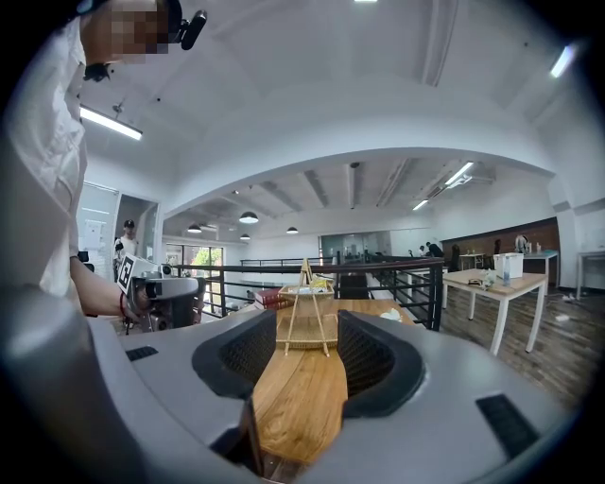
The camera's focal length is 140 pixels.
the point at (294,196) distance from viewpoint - 5.9 m
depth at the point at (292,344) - 0.4 m
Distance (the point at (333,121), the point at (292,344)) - 2.2 m
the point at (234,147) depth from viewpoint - 2.0 m
